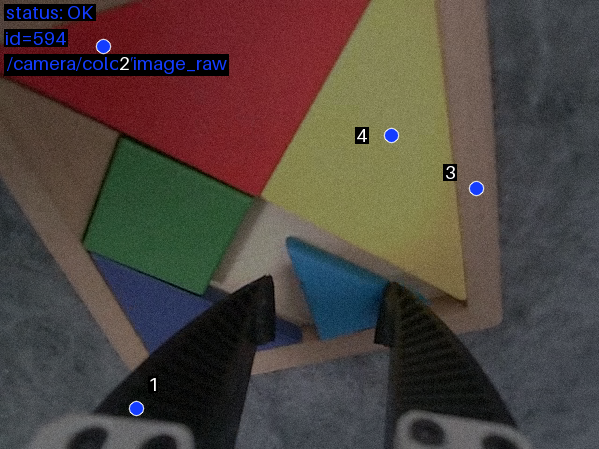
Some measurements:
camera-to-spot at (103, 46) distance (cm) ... 9.2
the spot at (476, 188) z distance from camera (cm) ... 10.8
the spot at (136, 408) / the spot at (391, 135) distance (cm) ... 8.0
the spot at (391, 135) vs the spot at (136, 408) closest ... spot at (136, 408)
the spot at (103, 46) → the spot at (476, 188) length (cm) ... 9.3
